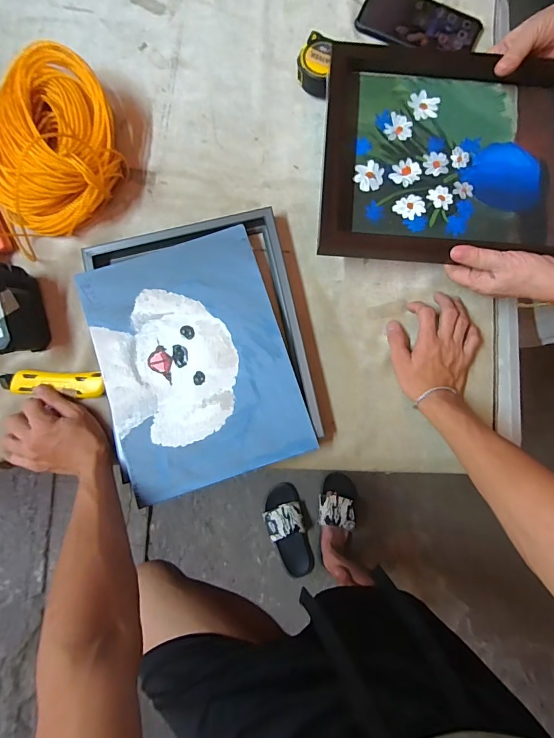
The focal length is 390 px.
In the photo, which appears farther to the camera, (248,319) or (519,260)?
(248,319)

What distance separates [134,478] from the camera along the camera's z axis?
0.485 metres

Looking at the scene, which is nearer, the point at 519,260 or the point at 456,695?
the point at 519,260

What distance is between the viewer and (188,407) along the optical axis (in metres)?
0.497

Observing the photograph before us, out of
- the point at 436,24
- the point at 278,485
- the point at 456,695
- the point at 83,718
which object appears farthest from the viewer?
the point at 278,485

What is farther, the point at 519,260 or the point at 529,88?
the point at 529,88

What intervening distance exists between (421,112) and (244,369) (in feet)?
1.297

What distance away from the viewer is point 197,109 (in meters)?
0.544

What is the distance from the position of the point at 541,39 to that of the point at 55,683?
2.506 ft

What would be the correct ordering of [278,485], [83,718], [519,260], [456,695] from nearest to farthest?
[83,718] → [519,260] → [456,695] → [278,485]

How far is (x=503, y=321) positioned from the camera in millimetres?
510

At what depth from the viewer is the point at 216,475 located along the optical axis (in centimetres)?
48.3

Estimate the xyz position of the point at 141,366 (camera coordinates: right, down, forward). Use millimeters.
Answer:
(-170, -5, 502)

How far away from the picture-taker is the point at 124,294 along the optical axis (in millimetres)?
510

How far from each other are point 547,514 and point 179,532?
1.170 metres

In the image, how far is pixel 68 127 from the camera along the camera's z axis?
1.615 feet

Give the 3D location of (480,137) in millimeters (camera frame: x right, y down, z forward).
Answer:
(256, -293, 468)

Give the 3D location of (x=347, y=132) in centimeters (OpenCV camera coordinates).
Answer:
(8.7, -29.3, 46.5)

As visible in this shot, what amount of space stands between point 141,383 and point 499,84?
591 mm

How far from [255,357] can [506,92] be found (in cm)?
46.3

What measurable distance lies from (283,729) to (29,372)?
52.0 centimetres

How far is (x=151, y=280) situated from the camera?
1.692ft

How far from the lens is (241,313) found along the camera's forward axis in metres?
0.504
